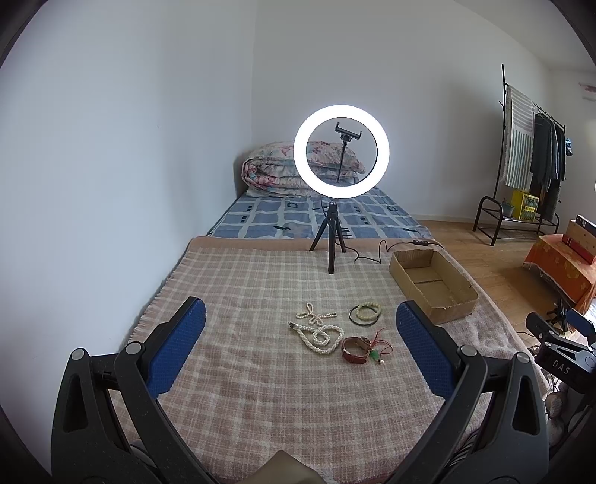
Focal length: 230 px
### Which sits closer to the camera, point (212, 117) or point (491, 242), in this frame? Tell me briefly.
Pretty sure it's point (212, 117).

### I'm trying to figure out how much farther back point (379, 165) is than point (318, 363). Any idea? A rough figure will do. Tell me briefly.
19 centimetres, approximately.

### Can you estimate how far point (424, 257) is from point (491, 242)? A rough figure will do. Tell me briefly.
Straight line: 155 centimetres.

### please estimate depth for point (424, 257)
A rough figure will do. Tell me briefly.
About 66 centimetres from the camera.

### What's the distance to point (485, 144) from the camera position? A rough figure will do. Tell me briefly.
159 centimetres.

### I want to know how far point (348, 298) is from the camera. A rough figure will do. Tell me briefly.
It's about 55 centimetres away.

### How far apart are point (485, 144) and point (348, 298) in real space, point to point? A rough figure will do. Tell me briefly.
229 centimetres

